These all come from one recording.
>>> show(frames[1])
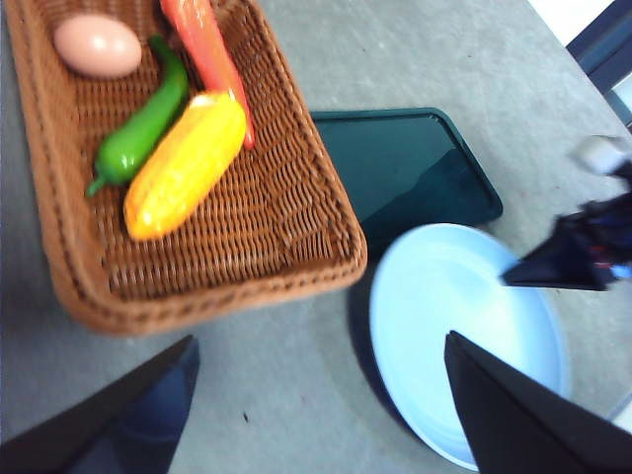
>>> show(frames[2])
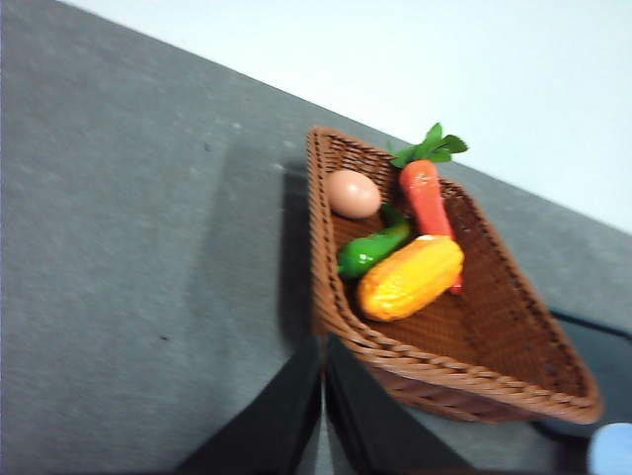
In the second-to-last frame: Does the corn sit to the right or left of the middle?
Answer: left
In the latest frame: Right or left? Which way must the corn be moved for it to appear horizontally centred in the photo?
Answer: left
